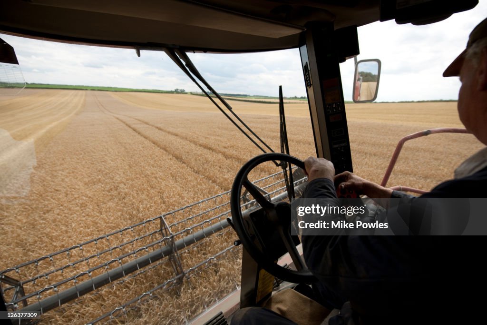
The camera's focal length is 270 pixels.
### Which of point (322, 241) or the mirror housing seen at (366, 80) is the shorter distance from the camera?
point (322, 241)

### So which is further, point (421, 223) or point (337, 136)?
point (337, 136)

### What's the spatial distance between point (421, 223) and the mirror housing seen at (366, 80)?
about 166.4 centimetres

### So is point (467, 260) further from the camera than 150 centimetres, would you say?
no

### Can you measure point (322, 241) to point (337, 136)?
about 141.0 centimetres

